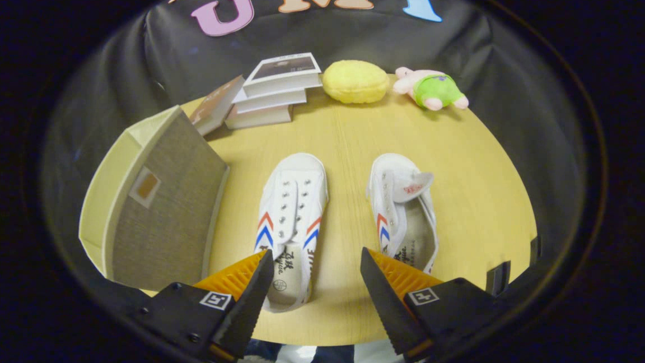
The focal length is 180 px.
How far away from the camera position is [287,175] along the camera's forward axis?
0.23 metres

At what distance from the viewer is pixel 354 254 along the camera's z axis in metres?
0.21

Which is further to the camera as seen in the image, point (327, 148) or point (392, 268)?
point (327, 148)

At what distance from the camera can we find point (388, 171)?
0.21m

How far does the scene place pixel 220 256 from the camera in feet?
0.71

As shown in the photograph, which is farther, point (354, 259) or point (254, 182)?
point (254, 182)

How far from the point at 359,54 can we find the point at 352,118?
1.486 feet

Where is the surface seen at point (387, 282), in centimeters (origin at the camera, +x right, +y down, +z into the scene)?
(3.9, 6.9, 9.0)

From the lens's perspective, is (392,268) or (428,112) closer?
(392,268)

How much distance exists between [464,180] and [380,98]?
11.28 inches

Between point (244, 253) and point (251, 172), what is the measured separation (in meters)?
0.16

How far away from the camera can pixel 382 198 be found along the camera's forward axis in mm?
204

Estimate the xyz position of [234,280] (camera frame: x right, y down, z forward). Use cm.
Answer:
(-5.4, 7.0, 8.8)

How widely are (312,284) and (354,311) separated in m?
0.07

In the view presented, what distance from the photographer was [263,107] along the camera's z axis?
1.164 feet

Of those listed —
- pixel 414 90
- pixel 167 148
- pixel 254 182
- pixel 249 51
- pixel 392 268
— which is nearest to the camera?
pixel 392 268

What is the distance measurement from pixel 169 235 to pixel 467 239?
0.41 meters

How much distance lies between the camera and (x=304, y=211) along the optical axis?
0.20 metres

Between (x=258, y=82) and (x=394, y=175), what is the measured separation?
1.049ft

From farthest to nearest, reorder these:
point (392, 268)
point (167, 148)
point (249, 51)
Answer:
point (249, 51)
point (167, 148)
point (392, 268)

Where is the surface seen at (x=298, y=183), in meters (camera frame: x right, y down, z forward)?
(-0.030, 0.003, 0.225)

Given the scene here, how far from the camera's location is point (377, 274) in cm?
10.7

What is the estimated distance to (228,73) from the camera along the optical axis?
597 millimetres
